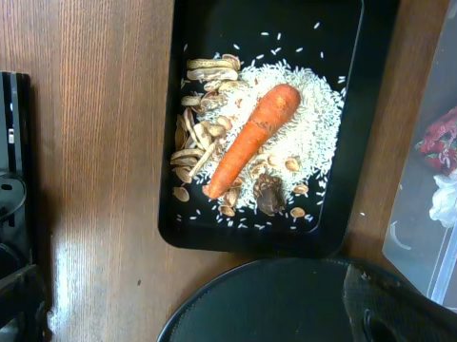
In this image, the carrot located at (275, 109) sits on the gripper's right.
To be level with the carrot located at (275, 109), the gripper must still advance 21.7cm.
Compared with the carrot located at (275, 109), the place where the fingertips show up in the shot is lower.
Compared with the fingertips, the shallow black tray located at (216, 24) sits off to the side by 1.9cm to the right.
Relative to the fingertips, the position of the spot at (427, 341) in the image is lower.
